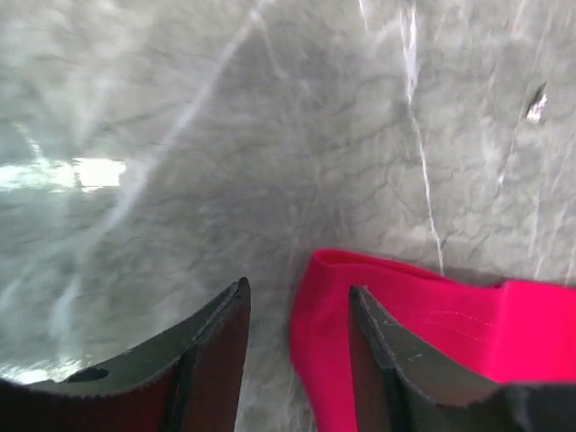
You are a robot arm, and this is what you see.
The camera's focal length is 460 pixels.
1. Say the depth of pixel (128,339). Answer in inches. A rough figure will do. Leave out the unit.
6
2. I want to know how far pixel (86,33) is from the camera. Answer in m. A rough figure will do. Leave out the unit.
0.14
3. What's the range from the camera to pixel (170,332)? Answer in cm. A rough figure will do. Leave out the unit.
10
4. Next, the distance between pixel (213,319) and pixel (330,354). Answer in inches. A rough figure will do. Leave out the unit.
3
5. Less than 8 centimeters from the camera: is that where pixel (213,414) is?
No.
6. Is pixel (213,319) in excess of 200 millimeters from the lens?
No.
